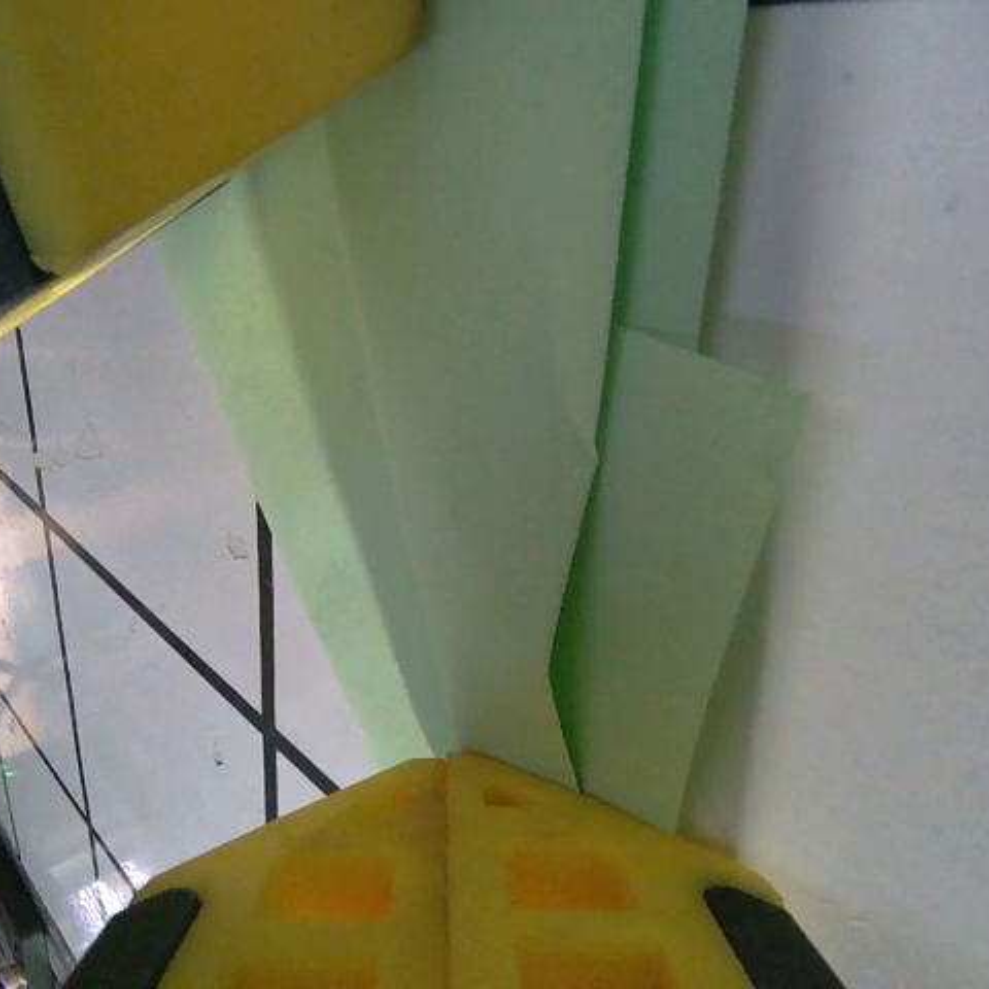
Would the gripper have to move left or right to meet the green paper at (x=691, y=36)? Right
